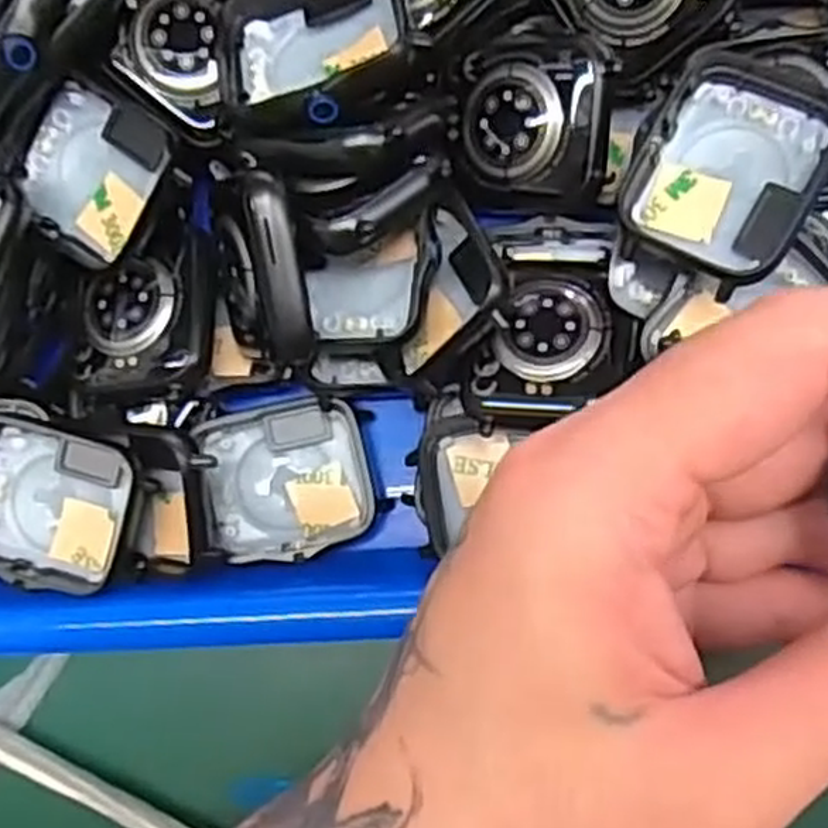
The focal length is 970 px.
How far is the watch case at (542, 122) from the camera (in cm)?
22.4
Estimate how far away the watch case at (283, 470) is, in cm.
24.1
